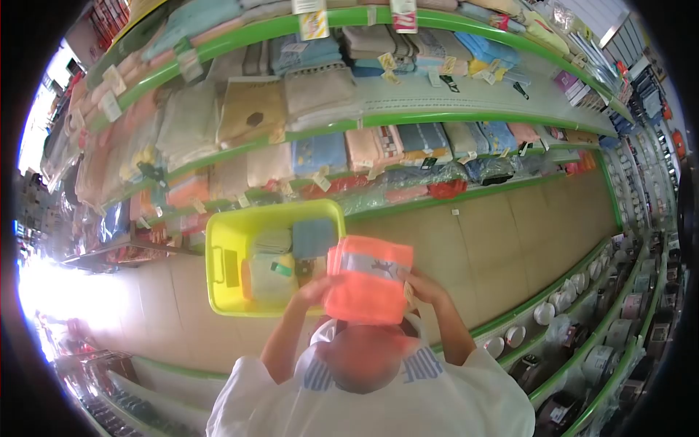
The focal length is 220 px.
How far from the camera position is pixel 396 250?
0.510 m

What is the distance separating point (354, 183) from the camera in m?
1.051

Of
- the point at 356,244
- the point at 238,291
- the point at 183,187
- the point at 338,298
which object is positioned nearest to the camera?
the point at 338,298

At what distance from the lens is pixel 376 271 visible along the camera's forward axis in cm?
47.7

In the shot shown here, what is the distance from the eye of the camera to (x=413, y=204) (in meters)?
1.477

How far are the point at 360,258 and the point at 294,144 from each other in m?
0.507

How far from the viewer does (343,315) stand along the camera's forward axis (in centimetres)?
45.3

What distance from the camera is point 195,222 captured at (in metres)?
1.017

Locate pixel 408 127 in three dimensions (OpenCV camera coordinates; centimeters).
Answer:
(19.6, -31.6, 76.8)

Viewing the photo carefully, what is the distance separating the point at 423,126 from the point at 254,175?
664 millimetres

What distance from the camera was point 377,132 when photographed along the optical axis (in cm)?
76.2

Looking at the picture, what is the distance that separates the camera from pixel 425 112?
57.9 cm

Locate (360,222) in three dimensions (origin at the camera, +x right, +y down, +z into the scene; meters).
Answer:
(0.029, 0.064, 1.517)

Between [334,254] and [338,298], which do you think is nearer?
[338,298]

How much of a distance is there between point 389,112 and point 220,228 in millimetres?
751

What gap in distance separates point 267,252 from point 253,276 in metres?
0.119

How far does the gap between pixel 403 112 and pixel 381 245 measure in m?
0.372

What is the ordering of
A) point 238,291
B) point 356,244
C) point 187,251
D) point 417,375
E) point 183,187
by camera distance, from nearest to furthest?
point 417,375, point 356,244, point 183,187, point 238,291, point 187,251

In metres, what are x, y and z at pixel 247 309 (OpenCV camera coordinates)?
(-0.487, 0.431, 0.844)

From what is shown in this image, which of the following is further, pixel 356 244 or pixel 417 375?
pixel 356 244

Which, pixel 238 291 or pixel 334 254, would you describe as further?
pixel 238 291

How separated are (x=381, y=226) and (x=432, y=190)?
17.75 inches

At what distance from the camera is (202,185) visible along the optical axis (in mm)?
738
